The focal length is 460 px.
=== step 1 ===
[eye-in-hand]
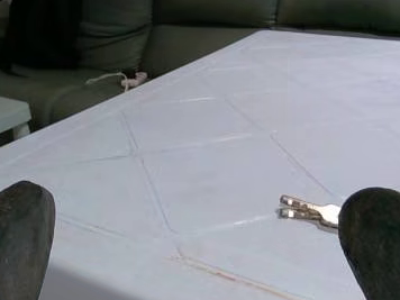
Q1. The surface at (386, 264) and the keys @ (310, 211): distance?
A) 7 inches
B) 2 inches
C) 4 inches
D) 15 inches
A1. A

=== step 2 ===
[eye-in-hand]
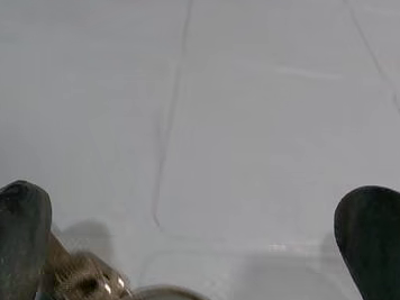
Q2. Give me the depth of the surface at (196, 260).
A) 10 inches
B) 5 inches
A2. B

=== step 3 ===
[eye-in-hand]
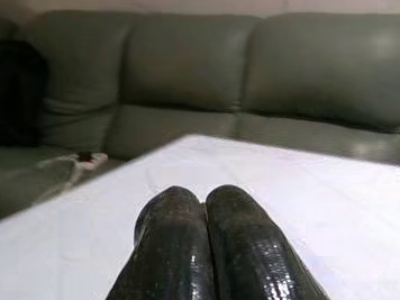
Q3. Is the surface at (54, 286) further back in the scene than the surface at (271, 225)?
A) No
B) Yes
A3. B

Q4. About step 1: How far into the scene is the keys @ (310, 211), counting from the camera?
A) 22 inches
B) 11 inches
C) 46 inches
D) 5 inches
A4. B

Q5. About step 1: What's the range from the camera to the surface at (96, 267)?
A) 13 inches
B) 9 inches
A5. B

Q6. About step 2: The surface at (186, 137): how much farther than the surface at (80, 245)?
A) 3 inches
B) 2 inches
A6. B

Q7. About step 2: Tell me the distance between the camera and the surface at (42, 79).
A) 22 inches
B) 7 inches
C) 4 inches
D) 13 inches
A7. B

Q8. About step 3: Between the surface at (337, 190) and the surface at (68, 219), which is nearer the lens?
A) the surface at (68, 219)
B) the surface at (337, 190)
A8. A

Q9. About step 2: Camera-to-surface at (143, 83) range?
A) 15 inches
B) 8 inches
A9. B

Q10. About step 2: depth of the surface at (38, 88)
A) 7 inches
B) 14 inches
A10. A

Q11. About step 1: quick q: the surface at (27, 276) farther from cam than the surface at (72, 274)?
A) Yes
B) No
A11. B

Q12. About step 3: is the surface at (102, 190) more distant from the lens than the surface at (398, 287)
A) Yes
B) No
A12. A

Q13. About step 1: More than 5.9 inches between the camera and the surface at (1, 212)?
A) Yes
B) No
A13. B

